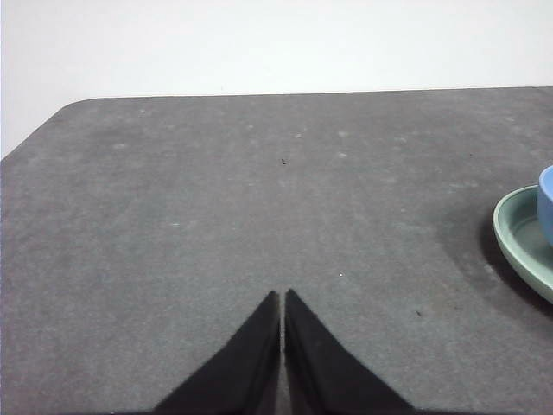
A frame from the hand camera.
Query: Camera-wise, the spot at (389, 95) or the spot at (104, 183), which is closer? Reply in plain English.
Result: The spot at (104, 183) is closest.
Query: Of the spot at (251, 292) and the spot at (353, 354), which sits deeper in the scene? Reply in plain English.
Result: the spot at (251, 292)
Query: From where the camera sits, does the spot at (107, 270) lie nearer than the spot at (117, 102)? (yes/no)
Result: Yes
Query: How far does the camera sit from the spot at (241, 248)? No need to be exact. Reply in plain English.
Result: 33 cm.
